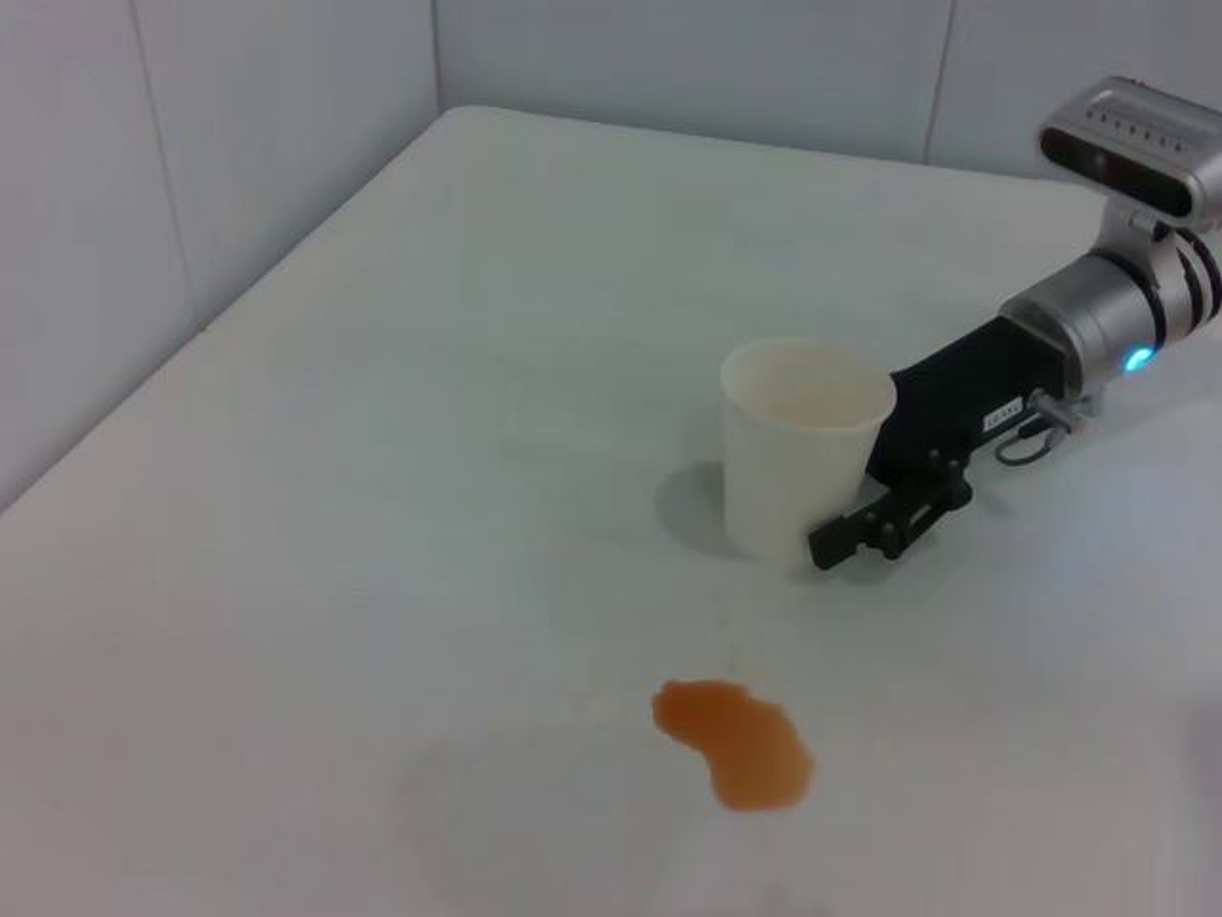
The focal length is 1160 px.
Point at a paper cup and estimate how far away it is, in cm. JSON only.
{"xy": [808, 405], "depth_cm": 51.8}
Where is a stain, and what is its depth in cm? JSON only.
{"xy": [760, 765], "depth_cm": 43.1}
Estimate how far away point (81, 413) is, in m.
0.568
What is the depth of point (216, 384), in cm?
61.0
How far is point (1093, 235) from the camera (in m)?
0.810
